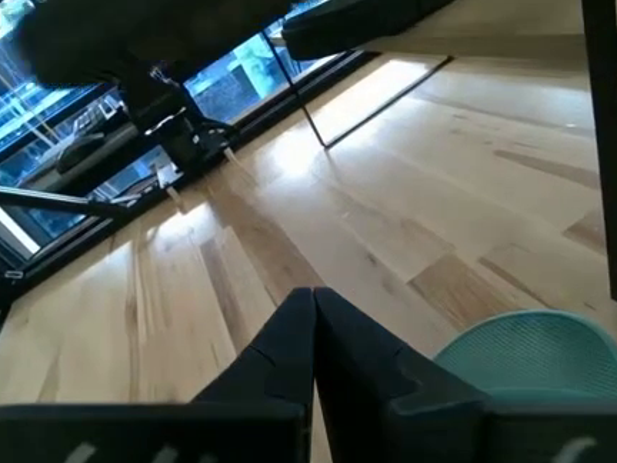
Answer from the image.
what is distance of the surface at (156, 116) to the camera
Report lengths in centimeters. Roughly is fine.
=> 65 centimeters.
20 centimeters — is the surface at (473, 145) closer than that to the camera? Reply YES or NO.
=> NO.
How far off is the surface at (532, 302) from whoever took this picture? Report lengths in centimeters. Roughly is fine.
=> 27 centimeters.
